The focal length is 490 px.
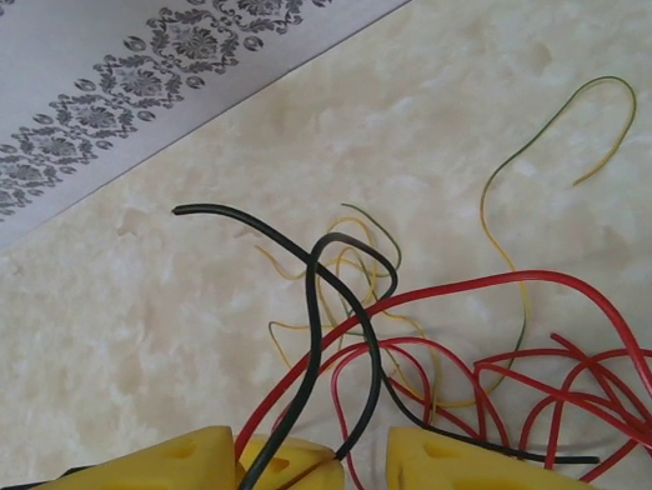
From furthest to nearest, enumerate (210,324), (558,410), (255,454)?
(210,324) > (558,410) > (255,454)

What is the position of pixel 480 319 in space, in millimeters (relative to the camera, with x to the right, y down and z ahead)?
(86, 42, 276)

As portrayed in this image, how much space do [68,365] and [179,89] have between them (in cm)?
30.2

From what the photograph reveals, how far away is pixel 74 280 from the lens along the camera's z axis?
19.84 inches

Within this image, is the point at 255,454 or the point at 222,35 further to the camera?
the point at 222,35

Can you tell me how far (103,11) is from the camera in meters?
0.31

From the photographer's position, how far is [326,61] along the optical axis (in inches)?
14.58

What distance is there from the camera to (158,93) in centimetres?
39.0

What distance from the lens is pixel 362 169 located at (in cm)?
33.6

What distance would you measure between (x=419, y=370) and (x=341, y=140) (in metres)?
0.17

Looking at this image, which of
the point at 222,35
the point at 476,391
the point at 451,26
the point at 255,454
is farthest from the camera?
the point at 222,35

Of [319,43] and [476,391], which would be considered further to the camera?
[319,43]

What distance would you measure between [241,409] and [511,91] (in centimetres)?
27.6

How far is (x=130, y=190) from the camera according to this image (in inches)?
18.79

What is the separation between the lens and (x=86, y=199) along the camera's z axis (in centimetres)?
51.7

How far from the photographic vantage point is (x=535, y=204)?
0.27 meters

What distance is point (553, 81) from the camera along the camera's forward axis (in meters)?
0.28

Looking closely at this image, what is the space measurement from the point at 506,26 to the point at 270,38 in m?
0.16

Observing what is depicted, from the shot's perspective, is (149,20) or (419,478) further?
(149,20)

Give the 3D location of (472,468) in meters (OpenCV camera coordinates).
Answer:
(0.022, 0.033, 0.072)

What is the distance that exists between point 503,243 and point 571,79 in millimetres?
96

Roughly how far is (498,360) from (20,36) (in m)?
0.36

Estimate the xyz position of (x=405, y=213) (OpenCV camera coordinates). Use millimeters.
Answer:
(50, -20, 313)
